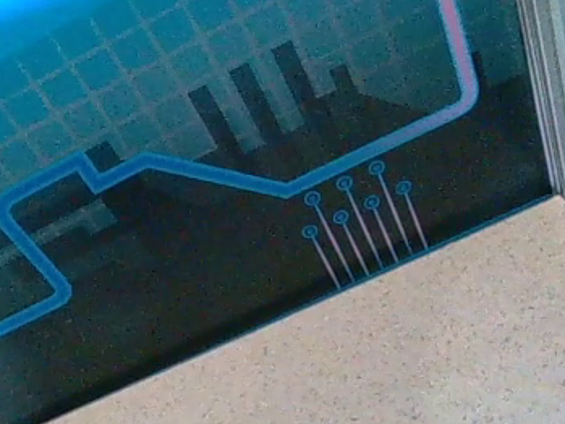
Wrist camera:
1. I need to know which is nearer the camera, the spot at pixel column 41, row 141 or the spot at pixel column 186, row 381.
the spot at pixel column 41, row 141
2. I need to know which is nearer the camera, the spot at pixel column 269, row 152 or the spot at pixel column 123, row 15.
the spot at pixel column 123, row 15
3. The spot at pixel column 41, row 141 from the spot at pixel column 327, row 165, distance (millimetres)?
approx. 283mm
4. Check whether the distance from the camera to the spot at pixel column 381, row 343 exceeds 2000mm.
no
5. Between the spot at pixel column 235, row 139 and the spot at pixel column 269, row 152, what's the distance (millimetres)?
approx. 38mm
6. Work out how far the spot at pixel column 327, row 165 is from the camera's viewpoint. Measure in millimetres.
approx. 656mm
